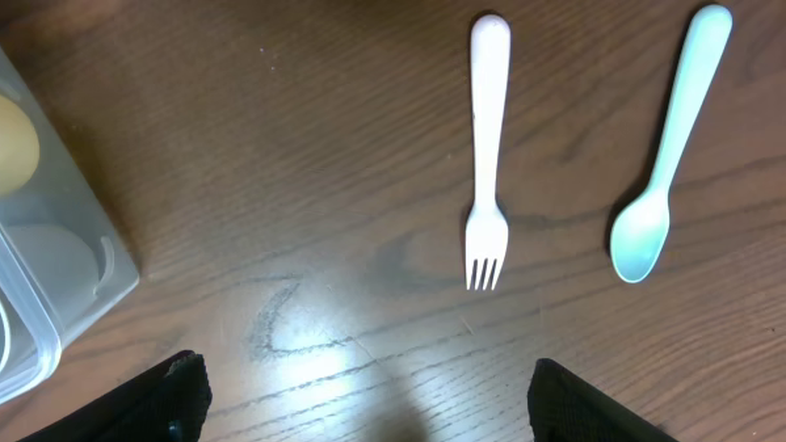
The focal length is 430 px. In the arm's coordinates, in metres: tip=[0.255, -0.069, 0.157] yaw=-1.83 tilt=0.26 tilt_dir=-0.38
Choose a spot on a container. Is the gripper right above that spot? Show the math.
Container: at (41, 269)
Going straight down, the gripper lands at: (354, 243)
Offset right in the image ≈ -0.138 m
Offset up in the image ≈ 0.003 m
Image right, in the arm's axes = (cos(yaw), sin(yaw)) = (cos(-1.83), sin(-1.83)) = (-0.256, -0.967)
Image up, in the arm's axes = (-sin(yaw), cos(yaw)) = (0.967, -0.256)
Move = offset right × image right + offset up × image up = -0.138 × (-0.256, -0.967) + 0.003 × (0.967, -0.256) = (0.038, 0.133) m
New position = tip + move = (0.255, -0.069) + (0.038, 0.133) = (0.293, 0.064) m
Length of the move = √(0.038² + 0.133²) = 0.138 m
Lined up (within 0.02 m)? 0.138 ≥ 0.02, so no
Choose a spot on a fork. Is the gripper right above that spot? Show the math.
Fork: at (487, 228)
Going straight down, the gripper lands at: (354, 243)
Offset right in the image ≈ 0.079 m
Offset up in the image ≈ 0.012 m
Image right, in the arm's axes = (cos(yaw), sin(yaw)) = (cos(-1.83), sin(-1.83)) = (-0.256, -0.967)
Image up, in the arm's axes = (-sin(yaw), cos(yaw)) = (0.967, -0.256)
Move = offset right × image right + offset up × image up = 0.079 × (-0.256, -0.967) + 0.012 × (0.967, -0.256) = (-0.009, -0.079) m
New position = tip + move = (0.255, -0.069) + (-0.009, -0.079) = (0.246, -0.148) m
Length of the move = √((-0.009)² + (-0.079)²) = 0.080 m
Lined up (within 0.02 m)? 0.080 ≥ 0.02, so no
